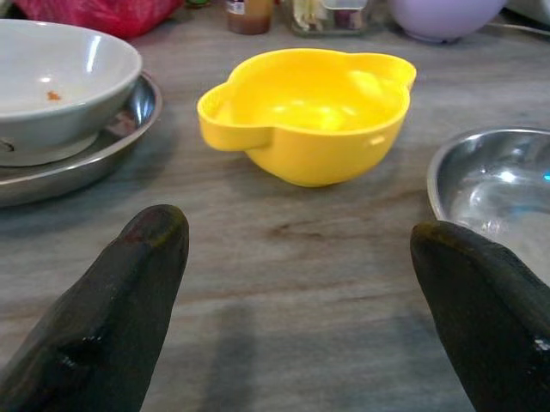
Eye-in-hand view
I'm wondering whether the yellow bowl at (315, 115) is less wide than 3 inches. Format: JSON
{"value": false}
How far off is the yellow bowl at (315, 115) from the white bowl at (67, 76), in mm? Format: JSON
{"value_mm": 182}
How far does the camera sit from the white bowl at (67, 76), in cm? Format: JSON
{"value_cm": 25.2}
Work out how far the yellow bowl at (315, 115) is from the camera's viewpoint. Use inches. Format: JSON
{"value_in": 9.8}
